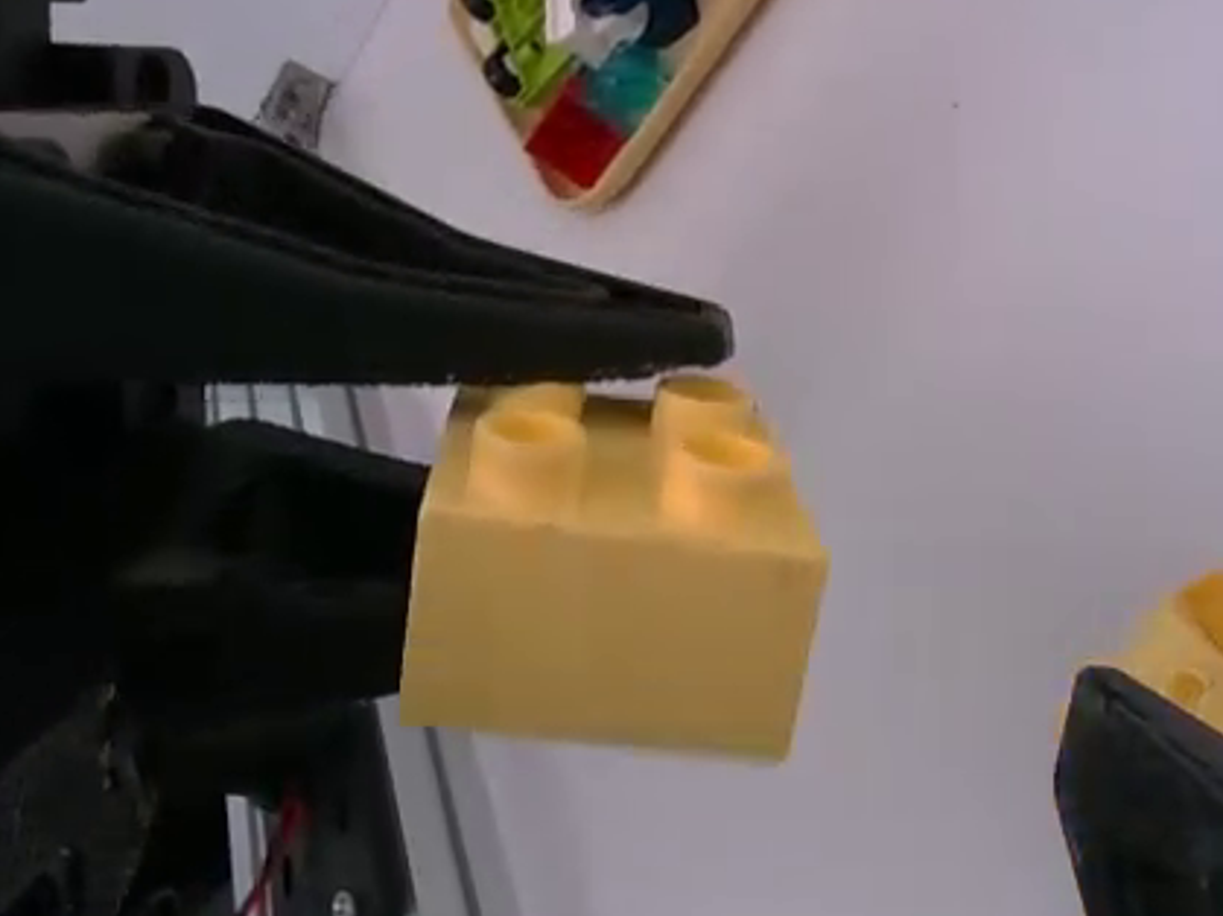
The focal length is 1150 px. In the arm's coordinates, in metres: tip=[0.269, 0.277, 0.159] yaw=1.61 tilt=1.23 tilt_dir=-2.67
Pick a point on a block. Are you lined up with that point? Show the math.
Block: pixel (617, 614)
Going straight down, the gripper lands at: (598, 739)
Gap right in the image ~ 0.008 m
Gap up in the image ~ 0.008 m
Image right, in the arm's axes = (cos(yaw), sin(yaw)) = (cos(1.61), sin(1.61)) = (-0.039, 0.999)
Image up, in the arm's axes = (-sin(yaw), cos(yaw)) = (-0.999, -0.039)
Move = gap right * image right + gap up * image up = 0.008 * (-0.039, 0.999) + 0.008 * (-0.999, -0.039) = (-0.008, 0.008) m
New position = tip + move = (0.269, 0.277) + (-0.008, 0.008) = (0.261, 0.285) m
Length of the move = sqrt((-0.008)**2 + 0.008**2) = 0.011 m
Lined up (within 0.02 m)? 0.011 < 0.02, so yes
